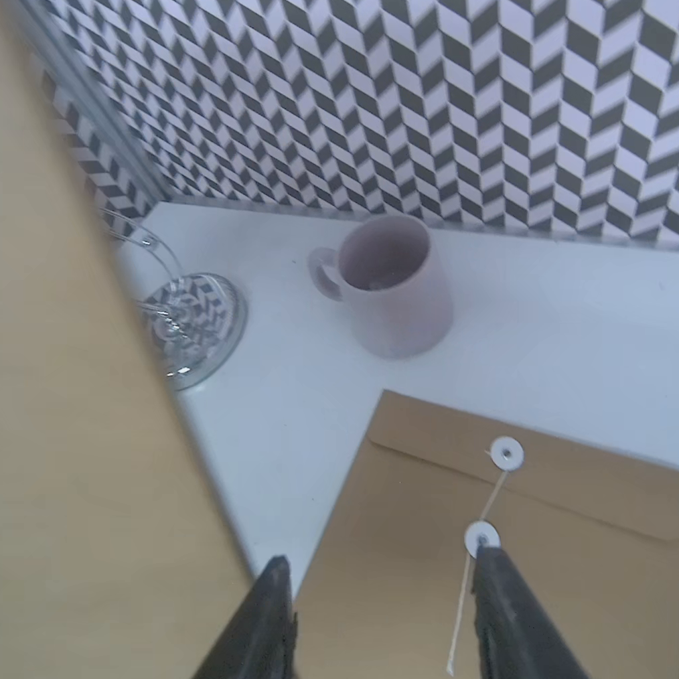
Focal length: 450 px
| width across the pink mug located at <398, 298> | 8.7 cm. |
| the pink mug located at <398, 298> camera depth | 37.5 cm. |
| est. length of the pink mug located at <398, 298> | 12.6 cm. |
